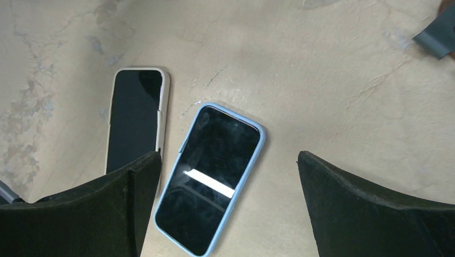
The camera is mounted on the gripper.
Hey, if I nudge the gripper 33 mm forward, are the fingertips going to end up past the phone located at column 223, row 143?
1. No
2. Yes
1. No
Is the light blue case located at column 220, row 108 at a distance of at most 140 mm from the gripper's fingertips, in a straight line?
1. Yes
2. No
1. Yes
